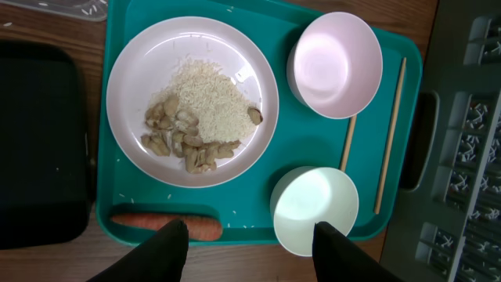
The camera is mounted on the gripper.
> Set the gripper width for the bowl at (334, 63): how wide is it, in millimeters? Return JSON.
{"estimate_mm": 114}
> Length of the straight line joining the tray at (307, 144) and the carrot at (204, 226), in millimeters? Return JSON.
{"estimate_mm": 170}
